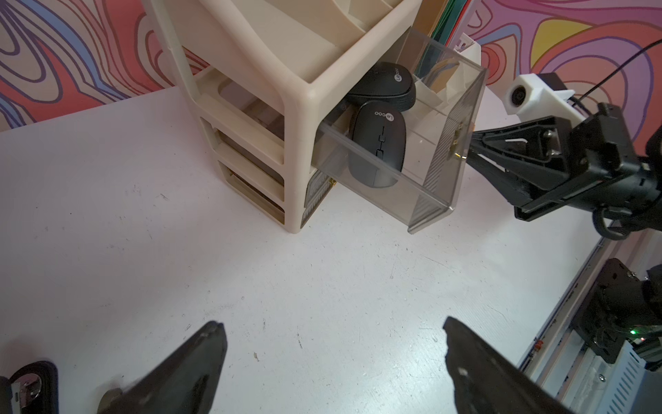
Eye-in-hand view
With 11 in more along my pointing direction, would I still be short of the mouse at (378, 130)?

No

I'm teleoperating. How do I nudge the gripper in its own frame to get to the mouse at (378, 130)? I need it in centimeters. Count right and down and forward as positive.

4.6, -4.5, 17.4

